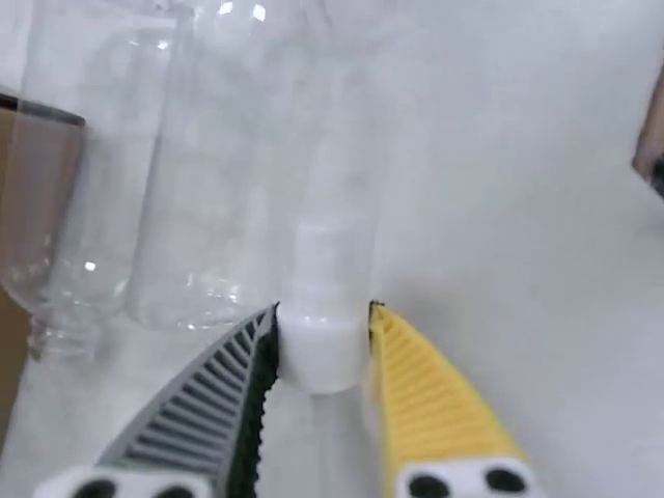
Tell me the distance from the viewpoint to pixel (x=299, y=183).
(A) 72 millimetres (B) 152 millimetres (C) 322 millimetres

B

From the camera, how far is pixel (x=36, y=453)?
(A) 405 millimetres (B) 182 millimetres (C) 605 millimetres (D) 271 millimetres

B

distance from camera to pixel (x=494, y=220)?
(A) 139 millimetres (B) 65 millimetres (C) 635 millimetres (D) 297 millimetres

A

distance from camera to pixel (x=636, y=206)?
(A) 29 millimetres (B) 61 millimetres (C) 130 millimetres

C

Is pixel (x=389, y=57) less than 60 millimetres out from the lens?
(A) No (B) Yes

A

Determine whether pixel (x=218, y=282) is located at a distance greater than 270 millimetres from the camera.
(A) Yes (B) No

B

